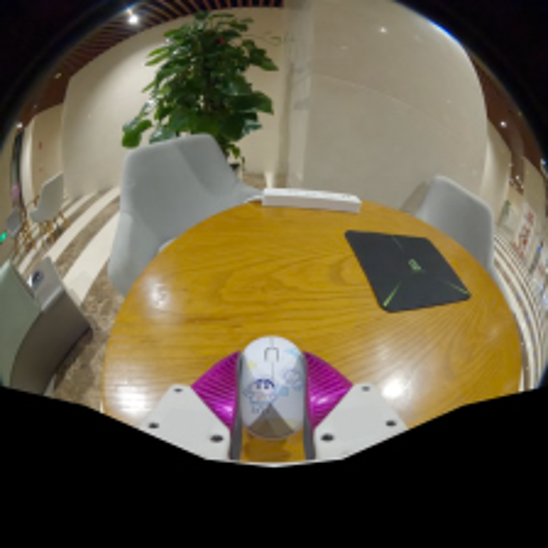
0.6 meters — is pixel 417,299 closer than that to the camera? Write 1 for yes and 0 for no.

1

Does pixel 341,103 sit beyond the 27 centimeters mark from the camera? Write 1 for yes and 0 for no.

1

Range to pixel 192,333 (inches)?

About 8.8 inches

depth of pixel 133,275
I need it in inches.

About 21.7 inches

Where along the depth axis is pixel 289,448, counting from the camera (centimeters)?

About 13.8 centimeters

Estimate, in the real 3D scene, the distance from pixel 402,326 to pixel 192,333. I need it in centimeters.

About 26.4 centimeters

